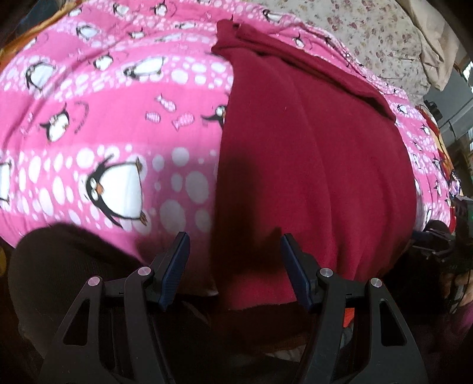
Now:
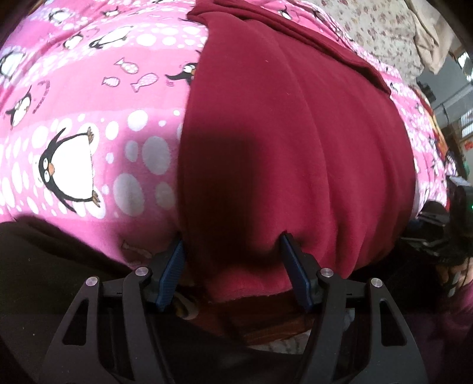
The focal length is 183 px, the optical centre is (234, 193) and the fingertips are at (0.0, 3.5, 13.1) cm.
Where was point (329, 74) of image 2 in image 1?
[338, 109]
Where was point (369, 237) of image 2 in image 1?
[369, 256]
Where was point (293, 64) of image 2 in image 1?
[305, 103]
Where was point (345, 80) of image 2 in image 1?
[352, 113]
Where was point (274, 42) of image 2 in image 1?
[290, 82]
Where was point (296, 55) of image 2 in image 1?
[309, 92]
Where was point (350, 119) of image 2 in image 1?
[354, 152]
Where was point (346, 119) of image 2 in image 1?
[351, 153]
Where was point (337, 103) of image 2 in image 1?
[344, 139]
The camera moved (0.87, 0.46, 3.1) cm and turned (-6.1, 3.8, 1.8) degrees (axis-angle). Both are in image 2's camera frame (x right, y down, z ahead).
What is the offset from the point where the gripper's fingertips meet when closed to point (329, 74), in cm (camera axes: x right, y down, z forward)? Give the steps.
Same point in image 1: (338, 109)
Lens distortion: too large to triangulate
Estimated depth ≈ 15.9 cm
Right of the camera ≈ 11.2 cm
Down from the camera ≈ -14.0 cm
From the fingertips = (right, down, depth) − fingertips = (11.2, -14.0, 15.9) − (0.0, 3.5, 13.1) = (11.2, -17.5, 2.8) cm
Between the fingers? no
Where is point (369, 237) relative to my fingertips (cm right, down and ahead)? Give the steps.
Same point in image 1: (369, 256)
Lens distortion: too large to triangulate
Estimated depth ≈ 14.8 cm
Right of the camera ≈ 14.1 cm
Down from the camera ≈ 4.6 cm
From the fingertips = (right, down, depth) − fingertips = (14.1, 4.6, 14.8) − (0.0, 3.5, 13.1) = (14.1, 1.1, 1.7) cm
Between the fingers? no
